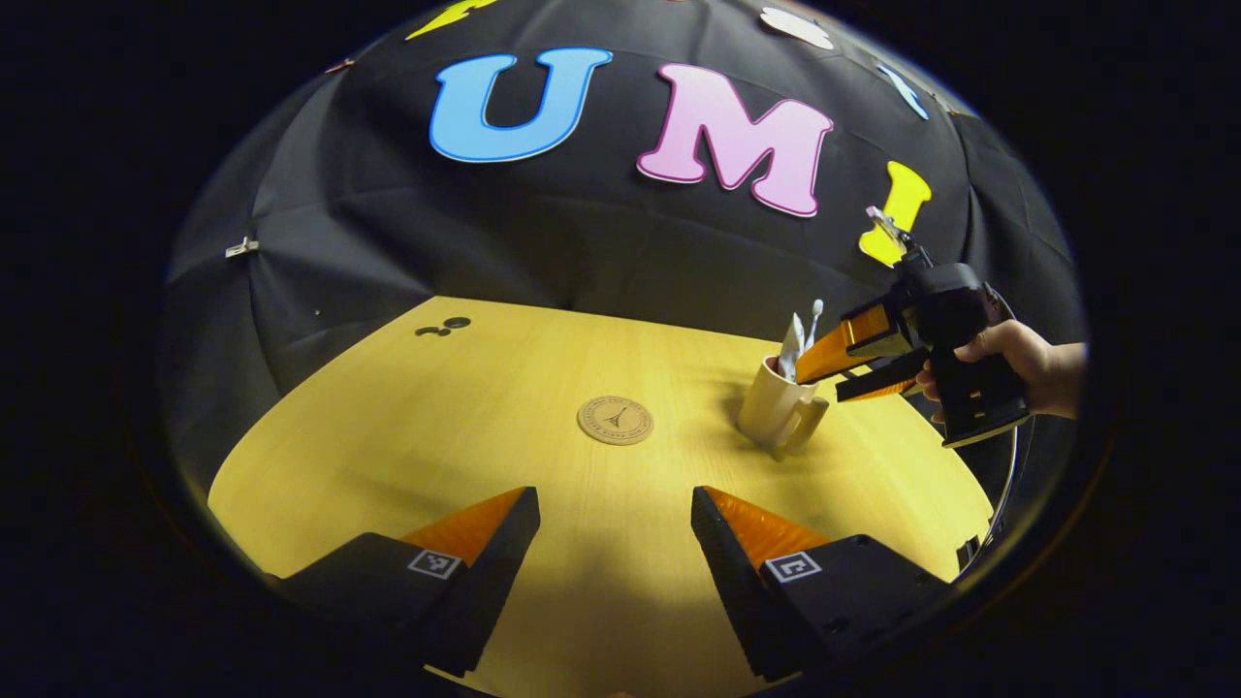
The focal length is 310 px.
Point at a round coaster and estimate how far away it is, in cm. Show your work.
Position in the image: (618, 423)
Endpoints: (578, 420), (652, 420)
Size in pixels = 652 - 578 = 74 px
Real size ≈ 8.5 cm
Distance = focal length · real size / size in pixels = 310 · 8.5 / 74 = 35.6 cm
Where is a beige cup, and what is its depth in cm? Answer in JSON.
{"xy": [781, 408], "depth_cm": 30.9}
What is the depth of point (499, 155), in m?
0.383
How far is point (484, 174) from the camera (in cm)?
41.0
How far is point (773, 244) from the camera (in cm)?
50.5
